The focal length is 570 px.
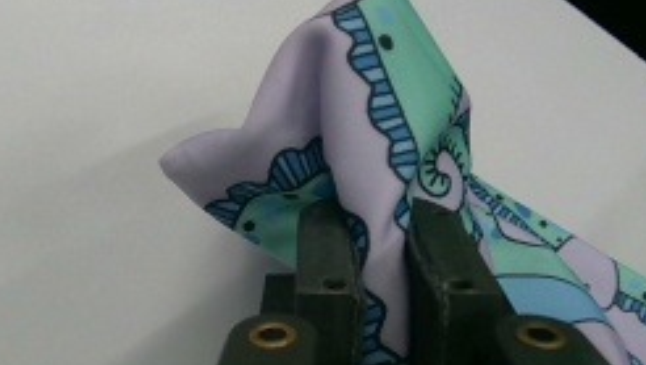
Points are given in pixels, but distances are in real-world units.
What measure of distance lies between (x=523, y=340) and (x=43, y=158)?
171mm

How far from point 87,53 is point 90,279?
103mm

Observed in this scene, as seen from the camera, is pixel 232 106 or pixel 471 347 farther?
pixel 232 106

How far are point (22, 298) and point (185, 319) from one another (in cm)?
4.6

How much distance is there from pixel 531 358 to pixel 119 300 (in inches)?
5.19

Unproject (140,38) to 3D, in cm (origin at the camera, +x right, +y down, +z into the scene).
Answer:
(-7.7, -6.1, 24.3)

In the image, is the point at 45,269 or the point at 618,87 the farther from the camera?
the point at 618,87

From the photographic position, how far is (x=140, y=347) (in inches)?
6.29

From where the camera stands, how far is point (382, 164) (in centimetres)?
9.9

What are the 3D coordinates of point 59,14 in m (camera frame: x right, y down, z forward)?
(-0.109, -0.069, 0.237)

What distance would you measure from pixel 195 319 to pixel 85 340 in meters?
0.03

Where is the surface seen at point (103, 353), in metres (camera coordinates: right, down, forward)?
(-0.061, 0.048, 0.155)

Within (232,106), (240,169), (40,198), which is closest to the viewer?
(240,169)

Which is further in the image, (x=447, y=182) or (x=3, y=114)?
(x=3, y=114)

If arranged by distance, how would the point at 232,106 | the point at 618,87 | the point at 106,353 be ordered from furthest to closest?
the point at 618,87 > the point at 232,106 > the point at 106,353

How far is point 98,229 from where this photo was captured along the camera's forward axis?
0.18 m

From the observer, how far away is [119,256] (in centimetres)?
17.6

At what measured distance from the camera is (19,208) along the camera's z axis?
176 millimetres

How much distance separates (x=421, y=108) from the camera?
0.11 m

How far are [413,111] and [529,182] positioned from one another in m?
0.18

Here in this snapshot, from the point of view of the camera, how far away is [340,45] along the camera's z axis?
103 mm

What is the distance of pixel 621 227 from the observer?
26.6 centimetres

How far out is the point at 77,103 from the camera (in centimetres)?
20.9
